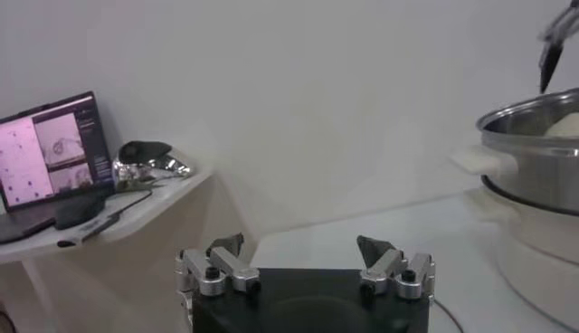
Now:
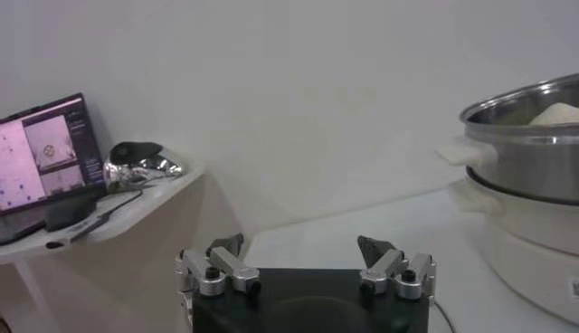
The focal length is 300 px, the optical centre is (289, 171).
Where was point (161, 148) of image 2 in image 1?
[170, 148]
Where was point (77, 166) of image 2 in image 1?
[86, 164]
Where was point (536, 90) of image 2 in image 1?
[552, 99]
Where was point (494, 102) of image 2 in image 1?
[511, 111]
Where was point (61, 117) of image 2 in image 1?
[71, 114]
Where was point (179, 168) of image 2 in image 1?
[188, 169]
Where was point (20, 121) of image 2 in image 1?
[30, 118]
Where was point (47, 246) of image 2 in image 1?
[58, 245]
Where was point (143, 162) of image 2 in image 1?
[152, 162]
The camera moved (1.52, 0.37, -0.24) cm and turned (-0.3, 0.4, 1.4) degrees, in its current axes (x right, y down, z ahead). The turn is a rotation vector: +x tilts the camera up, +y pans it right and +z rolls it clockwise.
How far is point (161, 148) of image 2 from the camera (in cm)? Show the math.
Same point in image 1: (170, 148)
Lens distortion: small
With the camera's turn undone = (170, 148) rotated by (0.3, -0.4, -1.4) degrees = (167, 149)
Shift in x = 167 − 161 = 6 px, too small to triangulate
Depth by eye ≈ 71.1 cm
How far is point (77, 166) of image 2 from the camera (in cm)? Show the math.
Same point in image 1: (86, 164)
Lens distortion: small
With the camera's turn undone = (86, 164) rotated by (0.3, -0.4, -1.4) degrees = (83, 167)
Shift in x = 83 − 77 = 6 px, too small to triangulate
Depth by eye ≈ 75.5 cm
